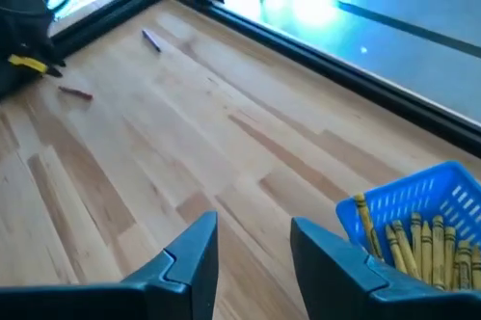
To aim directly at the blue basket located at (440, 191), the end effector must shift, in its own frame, down.
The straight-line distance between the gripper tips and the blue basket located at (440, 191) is 25 centimetres.
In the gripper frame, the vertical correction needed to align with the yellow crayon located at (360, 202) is 6 centimetres down.
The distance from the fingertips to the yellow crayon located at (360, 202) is 18 centimetres.
